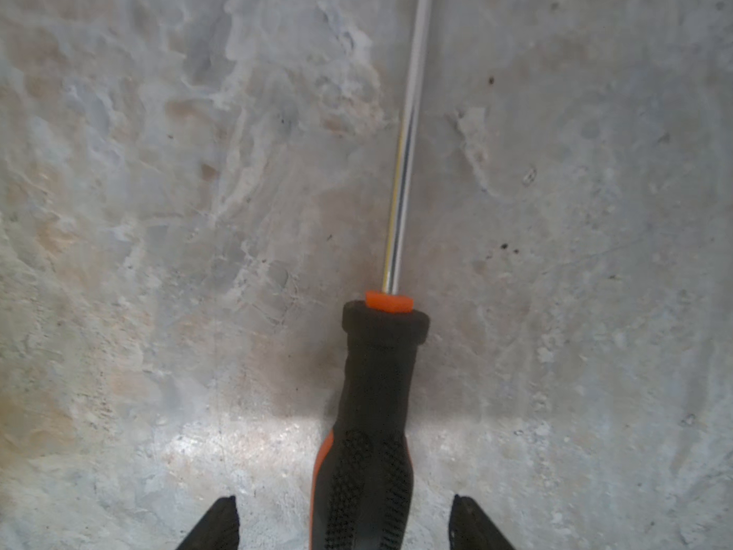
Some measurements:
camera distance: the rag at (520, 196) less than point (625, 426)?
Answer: No rag in this image.
